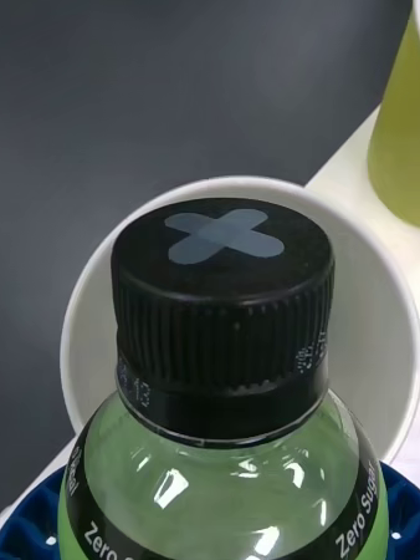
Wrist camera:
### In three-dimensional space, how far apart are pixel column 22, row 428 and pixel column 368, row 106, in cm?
Around 127 cm.

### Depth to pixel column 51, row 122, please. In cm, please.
141 cm.

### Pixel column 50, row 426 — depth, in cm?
124 cm.

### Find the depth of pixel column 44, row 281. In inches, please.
Close to 52 in.

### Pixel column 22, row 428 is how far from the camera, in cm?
Around 124 cm.

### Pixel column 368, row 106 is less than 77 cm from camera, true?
nope

